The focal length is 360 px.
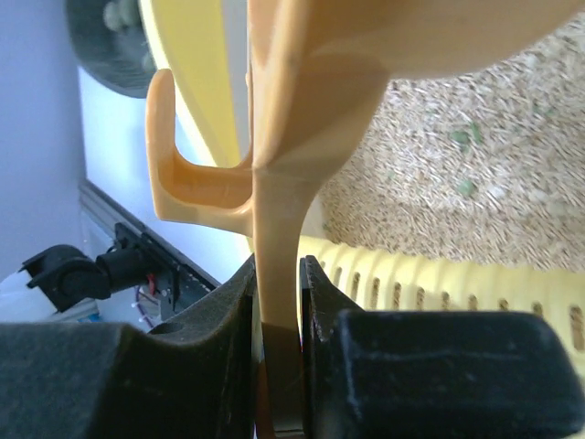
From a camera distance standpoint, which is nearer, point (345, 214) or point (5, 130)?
point (345, 214)

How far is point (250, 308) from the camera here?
0.096 metres

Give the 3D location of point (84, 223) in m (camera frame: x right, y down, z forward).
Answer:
(-0.460, 0.014, 0.762)

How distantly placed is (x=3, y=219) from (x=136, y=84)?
1.587 ft

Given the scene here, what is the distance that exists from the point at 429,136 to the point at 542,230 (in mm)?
77

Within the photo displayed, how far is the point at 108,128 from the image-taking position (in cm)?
58.6

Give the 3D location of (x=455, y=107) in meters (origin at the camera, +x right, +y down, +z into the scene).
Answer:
(0.084, -0.059, 0.193)

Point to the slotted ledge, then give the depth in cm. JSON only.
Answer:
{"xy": [439, 288], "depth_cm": 17.2}

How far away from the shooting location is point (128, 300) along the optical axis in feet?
2.183

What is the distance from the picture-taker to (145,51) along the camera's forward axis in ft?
1.451

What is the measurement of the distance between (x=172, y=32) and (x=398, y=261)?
16.4 cm

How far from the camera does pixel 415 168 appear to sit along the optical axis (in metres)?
0.220

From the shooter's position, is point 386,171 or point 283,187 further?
point 386,171

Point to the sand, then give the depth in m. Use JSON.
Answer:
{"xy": [475, 175], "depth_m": 0.198}

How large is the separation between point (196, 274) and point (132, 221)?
0.190 metres

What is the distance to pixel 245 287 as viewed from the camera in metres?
0.107

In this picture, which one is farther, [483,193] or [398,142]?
[398,142]

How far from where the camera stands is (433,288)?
0.569 ft

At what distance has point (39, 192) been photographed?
0.693 meters
